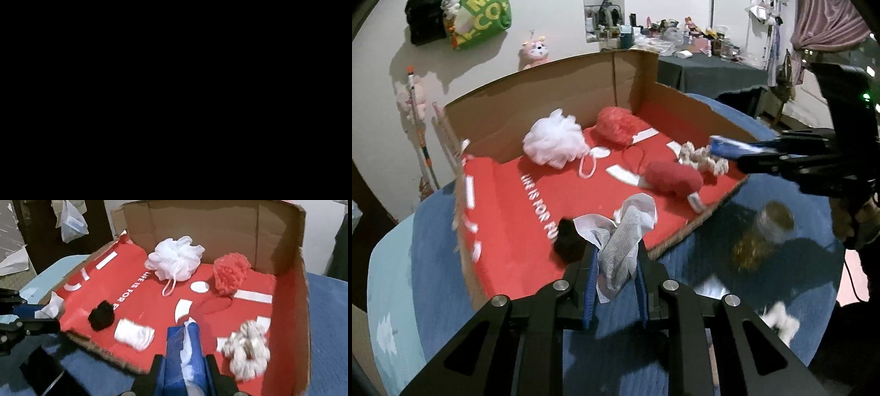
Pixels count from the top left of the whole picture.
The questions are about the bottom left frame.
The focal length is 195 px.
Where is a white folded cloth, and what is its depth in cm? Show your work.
Position in the image: (134, 335)
Edges: (129, 345), (138, 324)
Size in pixels = sqrt((138 - 129)**2 + (345 - 324)**2) = 23 px
Actual size ~ 2.9 cm
Distance = focal length * actual size / size in pixels = 195 * 2.9 / 23 = 24.6 cm
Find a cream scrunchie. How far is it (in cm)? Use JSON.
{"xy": [246, 349], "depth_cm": 18.2}
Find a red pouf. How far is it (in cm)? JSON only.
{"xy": [230, 273], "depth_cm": 27.3}
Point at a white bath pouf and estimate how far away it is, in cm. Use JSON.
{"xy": [175, 262], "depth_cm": 30.8}
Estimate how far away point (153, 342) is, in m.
0.241
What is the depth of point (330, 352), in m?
0.195
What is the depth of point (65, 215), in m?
1.034
